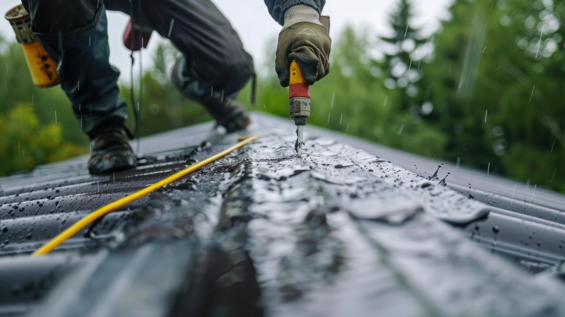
Give me the range from the camera to the glove cuff seen at (300, 15).
about 0.894 m
Judging by the image, how wide do you think the brown work glove is?
about 0.134 m
I want to know how far the tool barrel seen at (32, 49) is from the camera.
about 1.106 m
